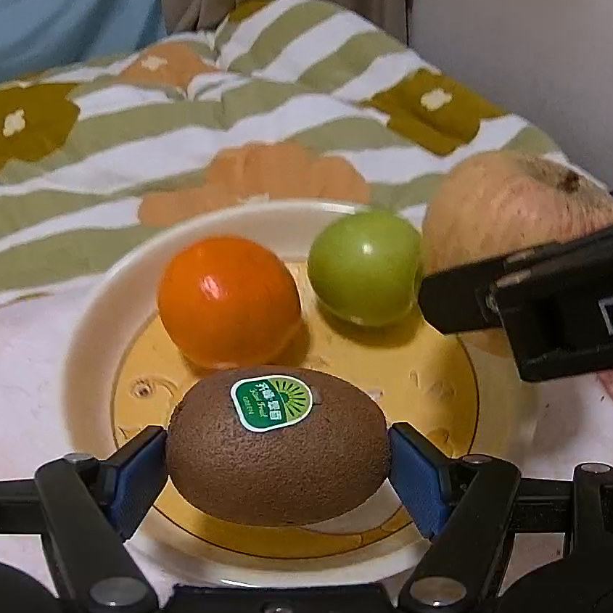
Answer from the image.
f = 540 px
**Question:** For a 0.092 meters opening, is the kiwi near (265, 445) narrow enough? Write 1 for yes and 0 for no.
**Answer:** 1

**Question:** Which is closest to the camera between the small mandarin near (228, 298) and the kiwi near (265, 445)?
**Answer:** the kiwi

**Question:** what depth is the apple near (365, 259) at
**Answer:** ~0.231 meters

